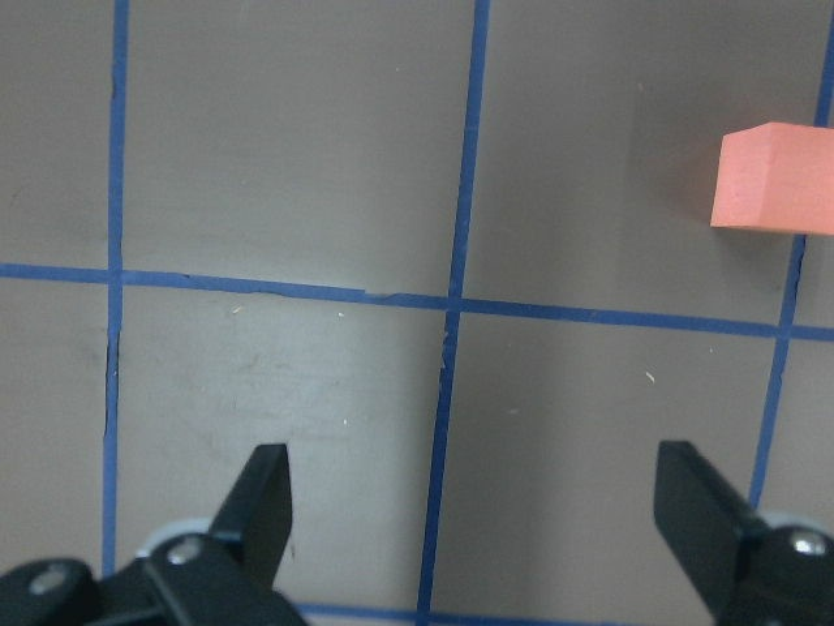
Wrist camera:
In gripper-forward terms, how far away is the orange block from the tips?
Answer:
approximately 23.4 centimeters
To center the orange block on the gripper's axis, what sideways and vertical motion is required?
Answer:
19.4 centimeters to the right, 6.9 centimeters up
